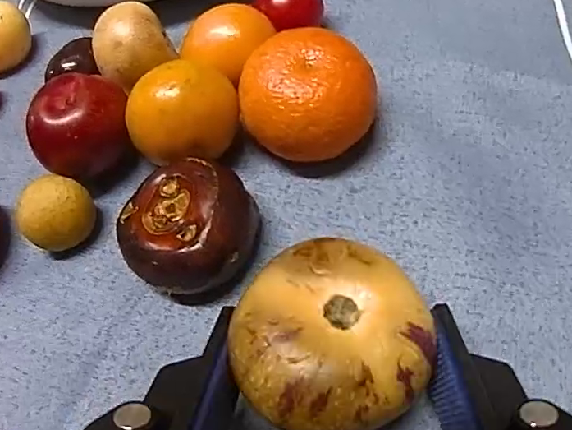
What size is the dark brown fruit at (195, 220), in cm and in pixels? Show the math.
Real size ~ 3.9 cm
Edge pixels: (149, 284), (232, 171)
Size in pixels = sqrt((232 - 149)**2 + (284 - 171)**2) = 140 px
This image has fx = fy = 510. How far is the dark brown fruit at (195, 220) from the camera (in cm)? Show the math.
Distance from the camera = focal length * real size / size in pixels = 510 * 3.9 / 140 = 14.2 cm
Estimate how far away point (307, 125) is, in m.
0.147
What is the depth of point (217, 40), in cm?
17.0
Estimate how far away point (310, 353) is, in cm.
9.1
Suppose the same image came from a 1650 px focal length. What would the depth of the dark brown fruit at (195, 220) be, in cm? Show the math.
Distance from the camera = focal length * real size / size in pixels = 1650 * 3.9 / 140 = 46.0 cm
